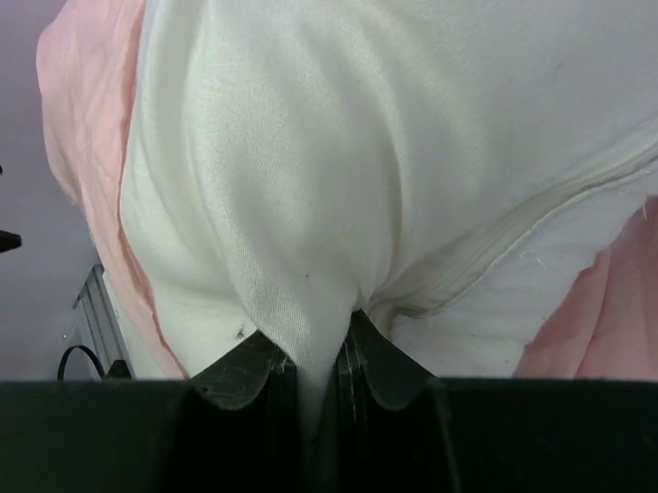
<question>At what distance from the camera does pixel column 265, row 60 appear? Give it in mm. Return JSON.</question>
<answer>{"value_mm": 135}</answer>
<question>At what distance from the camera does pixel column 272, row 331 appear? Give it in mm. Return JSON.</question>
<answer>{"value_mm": 100}</answer>
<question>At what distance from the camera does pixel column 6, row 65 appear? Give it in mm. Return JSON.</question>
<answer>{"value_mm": 480}</answer>
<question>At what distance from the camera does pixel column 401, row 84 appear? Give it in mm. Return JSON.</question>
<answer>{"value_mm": 144}</answer>
